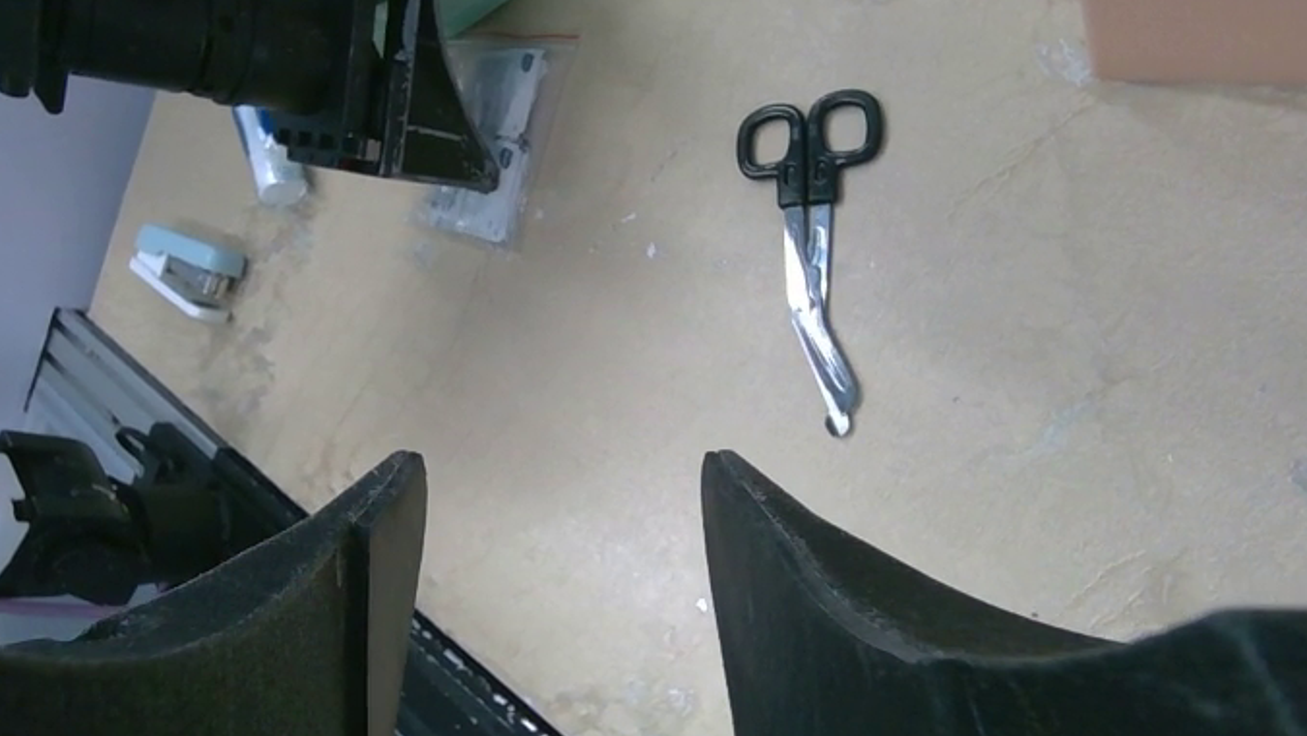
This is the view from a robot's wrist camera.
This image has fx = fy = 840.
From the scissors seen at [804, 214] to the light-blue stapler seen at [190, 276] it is 16.7 inches.
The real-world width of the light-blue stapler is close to 1.9 inches.
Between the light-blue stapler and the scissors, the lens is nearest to the scissors.
